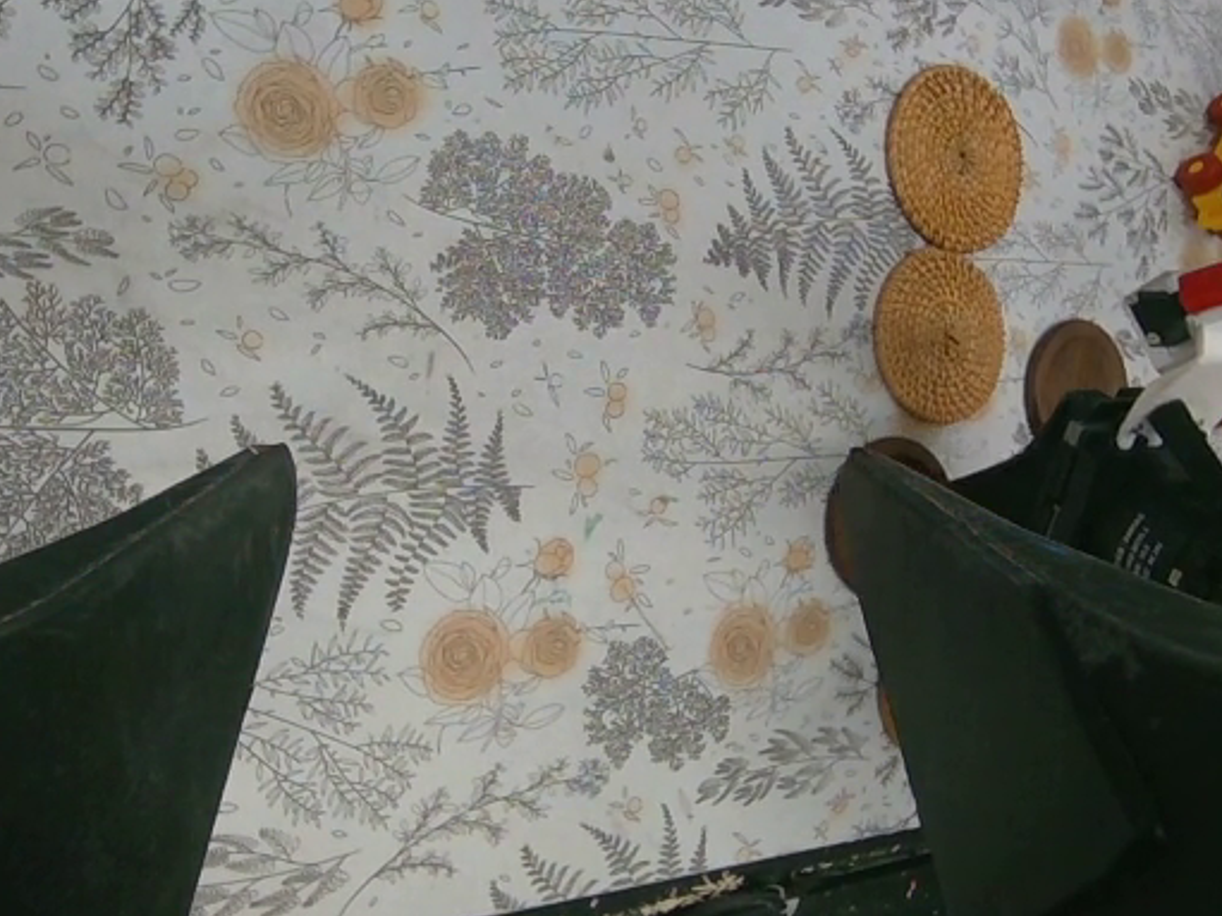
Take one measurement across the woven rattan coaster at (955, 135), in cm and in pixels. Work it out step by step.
True size ~ 10.5 cm
Opposite edges: (955, 68), (955, 249)
Apparent size = 249 - 68 = 181 px
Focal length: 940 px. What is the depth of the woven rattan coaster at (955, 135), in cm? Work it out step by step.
Depth = focal length * true size / apparent size = 940 * 10.5 / 181 = 54.5 cm
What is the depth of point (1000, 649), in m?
0.10
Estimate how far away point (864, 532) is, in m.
0.14
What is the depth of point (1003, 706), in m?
0.09
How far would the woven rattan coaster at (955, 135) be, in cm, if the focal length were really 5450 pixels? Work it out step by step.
Depth = focal length * true size / apparent size = 5450 * 10.5 / 181 = 316.2 cm
